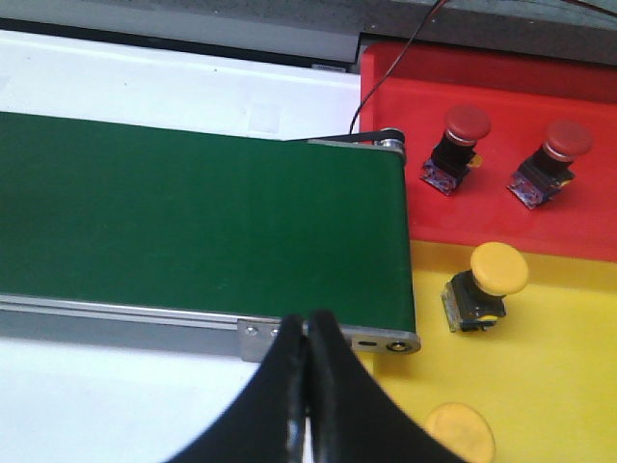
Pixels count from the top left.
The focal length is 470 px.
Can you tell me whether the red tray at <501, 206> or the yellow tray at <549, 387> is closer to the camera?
The yellow tray, I think.
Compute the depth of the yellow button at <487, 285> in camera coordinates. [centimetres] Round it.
The yellow button at <487, 285> sits about 31 centimetres away.
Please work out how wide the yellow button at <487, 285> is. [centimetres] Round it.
Approximately 4 centimetres.
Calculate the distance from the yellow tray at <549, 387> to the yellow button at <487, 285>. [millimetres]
Somewhere around 104 millimetres.
